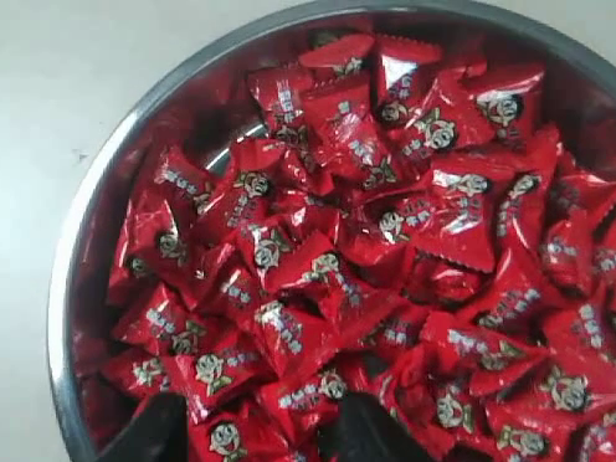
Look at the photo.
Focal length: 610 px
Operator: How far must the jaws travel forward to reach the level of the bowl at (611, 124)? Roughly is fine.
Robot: 5 inches
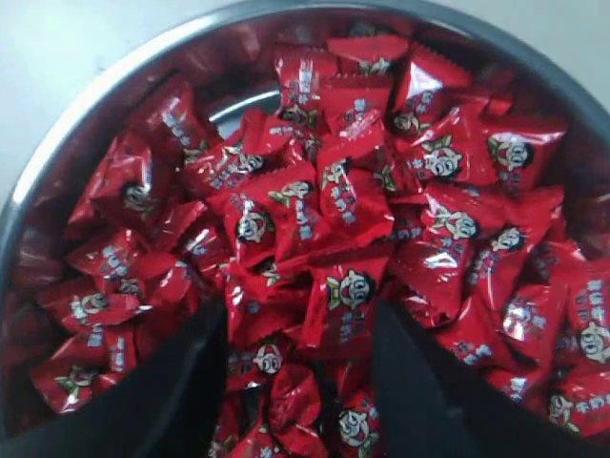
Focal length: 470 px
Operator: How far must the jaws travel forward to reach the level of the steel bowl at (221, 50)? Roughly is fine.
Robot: 4 inches
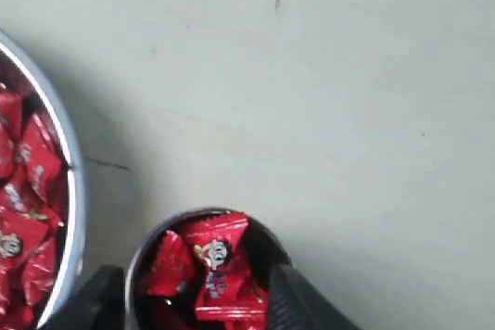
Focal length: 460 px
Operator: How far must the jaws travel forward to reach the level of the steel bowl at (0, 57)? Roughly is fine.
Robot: 6 inches
